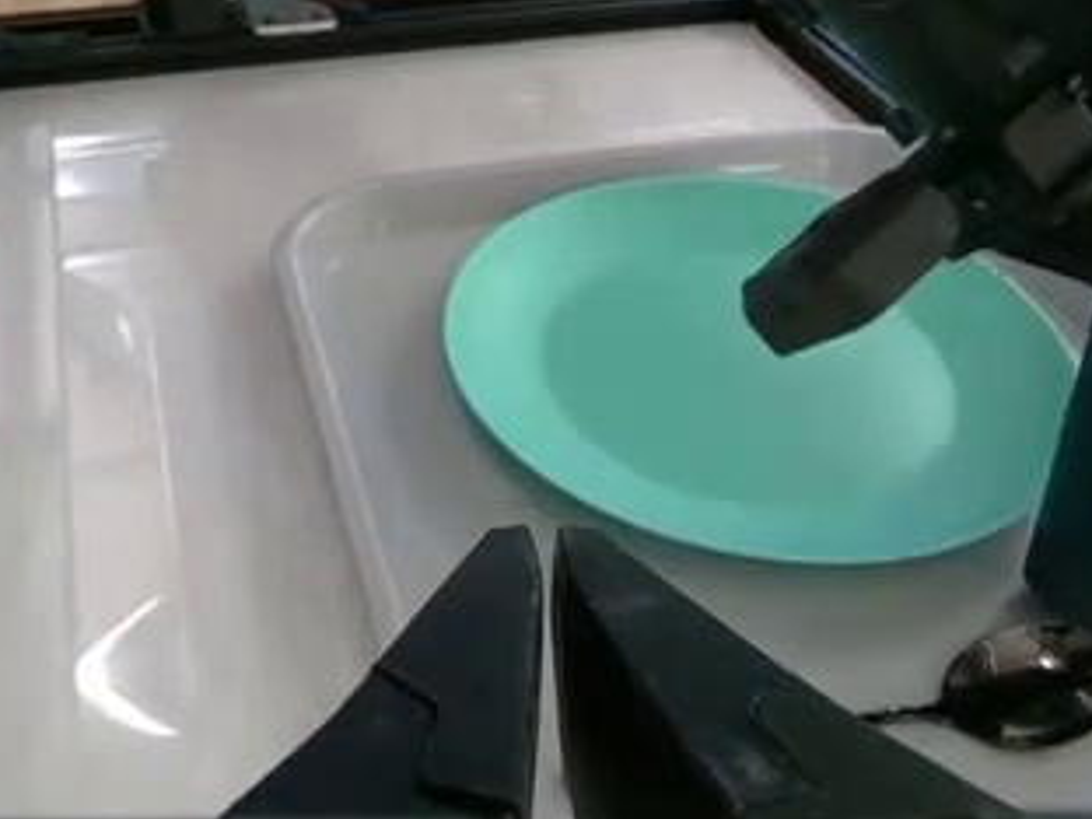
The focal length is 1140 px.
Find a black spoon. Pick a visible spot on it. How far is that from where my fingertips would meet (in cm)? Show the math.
Where the fingertips would meet: pixel (564, 594), depth ~ 10.9 cm
Black spoon: pixel (1037, 680), depth ~ 33.0 cm
Ahead = object depth - fingertip depth = 33.0 - 10.9 = 22.1 cm
Right of the fingertips ~ 16.0 cm
Down from the fingertips ~ 6.3 cm
Distance = sqrt(ahead**2 + right**2 + down**2) = sqrt(22.1**2 + 16.0**2 + 6.3**2) = 28.0 cm
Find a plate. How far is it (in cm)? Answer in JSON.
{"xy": [859, 453], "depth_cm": 41.9}
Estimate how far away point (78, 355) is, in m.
0.466
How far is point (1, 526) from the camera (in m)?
0.391
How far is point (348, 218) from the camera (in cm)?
51.8
